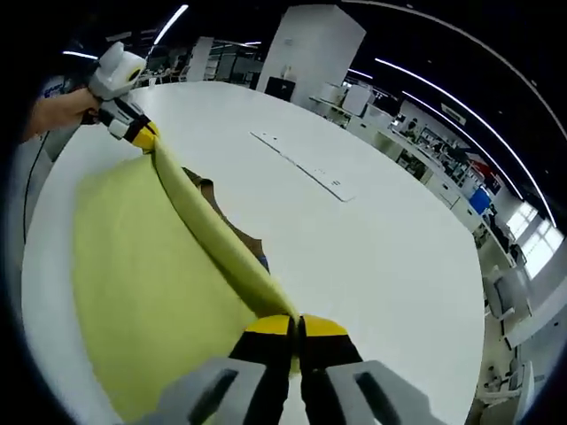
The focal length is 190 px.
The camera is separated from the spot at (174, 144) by 29.0 cm.
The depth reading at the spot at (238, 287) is 13.9 cm.
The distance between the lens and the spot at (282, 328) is 8.9 cm.
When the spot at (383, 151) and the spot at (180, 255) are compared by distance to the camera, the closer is the spot at (180, 255).
